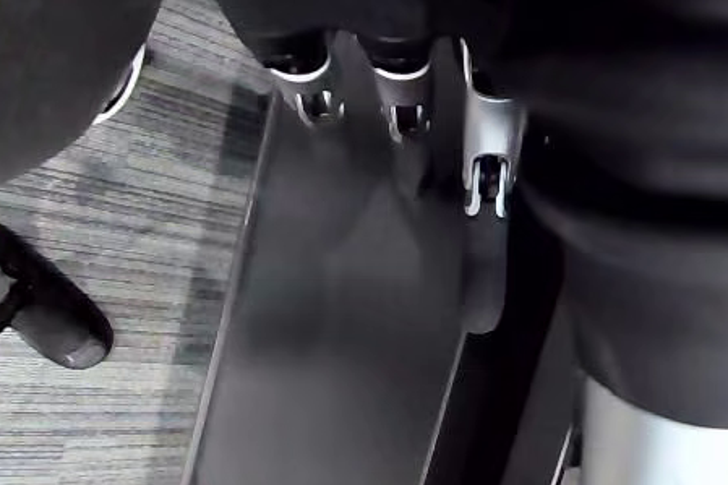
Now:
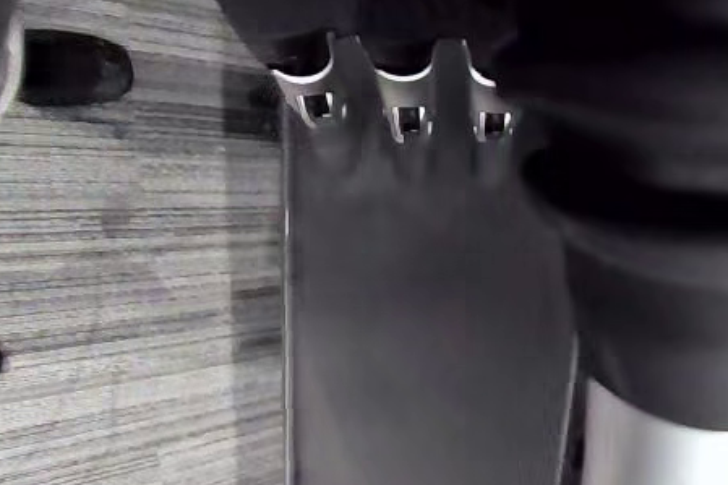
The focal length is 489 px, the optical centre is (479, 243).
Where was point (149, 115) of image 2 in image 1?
[154, 96]
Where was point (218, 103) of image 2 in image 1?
[226, 98]
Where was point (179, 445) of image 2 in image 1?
[89, 441]
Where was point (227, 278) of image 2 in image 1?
[190, 273]
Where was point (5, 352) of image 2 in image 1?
out of view
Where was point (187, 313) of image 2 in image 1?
[137, 300]
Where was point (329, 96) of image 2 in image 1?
on the gripper
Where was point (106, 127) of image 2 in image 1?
hidden
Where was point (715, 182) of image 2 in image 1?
on the gripper
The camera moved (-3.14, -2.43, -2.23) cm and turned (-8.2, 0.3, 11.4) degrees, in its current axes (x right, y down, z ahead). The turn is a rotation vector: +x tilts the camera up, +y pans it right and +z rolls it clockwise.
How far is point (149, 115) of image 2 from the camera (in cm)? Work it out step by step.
In image 1: (154, 96)
Lens distortion: small
Without the rotation = (154, 96) rotated by (8.2, -0.3, -11.4) degrees = (104, 88)
Parallax in x = 104 − 149 = -45 px
Pixels from centre = 104 − 479 = -375 px
Depth = (focal length × move right − pixels from centre × move ahead) ÷ parallax = (489 × (-3.14) − (-375) × (-2.23)) ÷ (-45) = (-1535.46 − 836.25) ÷ (-45) = -2371.71 ÷ (-45) = 52.7 cm
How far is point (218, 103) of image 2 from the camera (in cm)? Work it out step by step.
In image 1: (226, 98)
Lens distortion: small
Without the rotation = (226, 98) rotated by (8.2, -0.3, -11.4) degrees = (179, 75)
Parallax in x = 179 − 218 = -39 px
Pixels from centre = 179 − 479 = -300 px
Depth = (focal length × move right − pixels from centre × move ahead) ÷ parallax = (489 × (-3.14) − (-300) × (-2.23)) ÷ (-39) = (-1535.46 − 669) ÷ (-39) = -2204.46 ÷ (-39) = 56.5 cm
